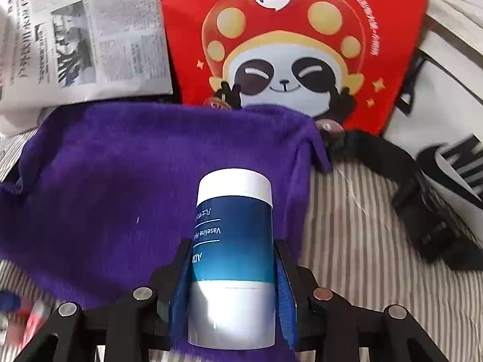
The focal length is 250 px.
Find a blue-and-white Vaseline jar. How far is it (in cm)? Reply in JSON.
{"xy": [233, 275], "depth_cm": 8.7}
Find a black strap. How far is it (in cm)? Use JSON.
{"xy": [436, 236], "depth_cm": 15.8}
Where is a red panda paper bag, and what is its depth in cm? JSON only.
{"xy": [292, 4], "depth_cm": 16.2}
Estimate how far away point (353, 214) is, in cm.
21.0
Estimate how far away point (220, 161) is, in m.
0.25
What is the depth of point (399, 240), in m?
0.19
